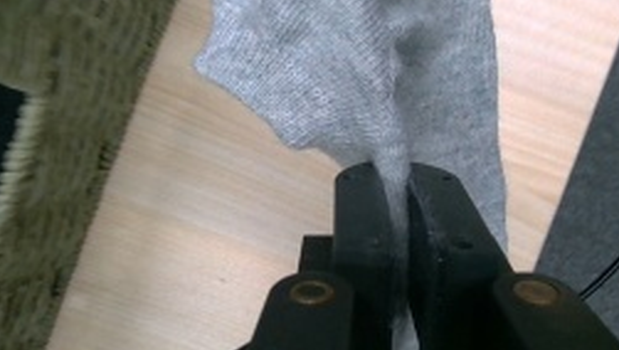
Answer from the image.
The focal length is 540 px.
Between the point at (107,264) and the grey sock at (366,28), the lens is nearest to the grey sock at (366,28).
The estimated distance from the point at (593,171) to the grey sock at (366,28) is 87 cm.
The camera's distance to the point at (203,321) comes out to 23 cm.
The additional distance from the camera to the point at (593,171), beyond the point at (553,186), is 62 cm.
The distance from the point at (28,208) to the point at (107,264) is 7 cm.
